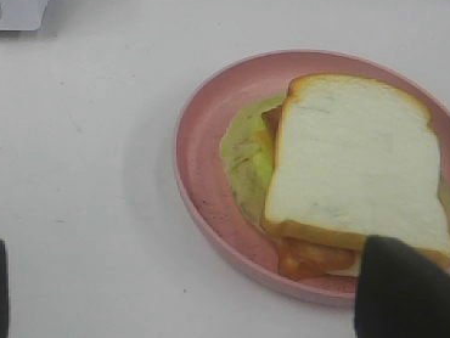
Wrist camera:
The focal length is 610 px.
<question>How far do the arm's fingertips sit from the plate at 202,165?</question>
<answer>The gap is 31.1 cm.</answer>
